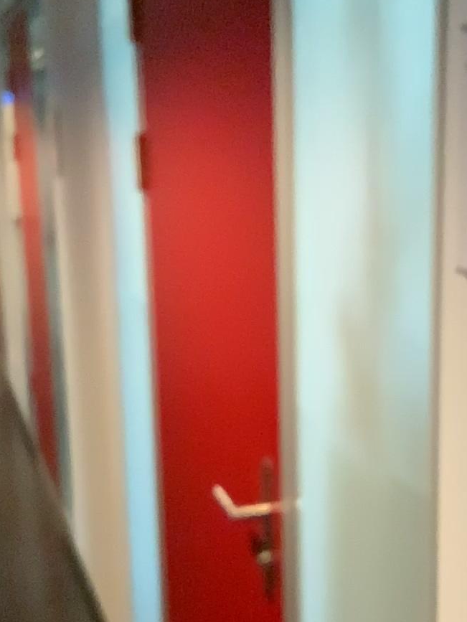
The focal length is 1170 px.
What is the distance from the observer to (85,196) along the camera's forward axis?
3202 mm

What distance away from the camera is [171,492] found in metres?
2.43

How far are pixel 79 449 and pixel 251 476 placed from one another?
65.3 inches

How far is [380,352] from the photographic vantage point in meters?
1.29

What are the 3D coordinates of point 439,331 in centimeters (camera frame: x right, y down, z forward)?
(20, 2, 112)

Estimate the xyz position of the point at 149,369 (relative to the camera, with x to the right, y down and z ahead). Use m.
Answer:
(-0.19, 0.13, 2.70)

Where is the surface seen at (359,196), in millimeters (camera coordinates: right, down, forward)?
(141, -128, 1322)

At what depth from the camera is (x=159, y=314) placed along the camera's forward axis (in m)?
2.40

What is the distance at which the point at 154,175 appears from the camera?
231cm

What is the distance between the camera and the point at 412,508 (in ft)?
4.01

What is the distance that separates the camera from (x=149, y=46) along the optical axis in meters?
2.24

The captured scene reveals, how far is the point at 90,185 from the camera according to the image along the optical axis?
10.3 feet

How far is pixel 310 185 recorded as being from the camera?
1.47 metres
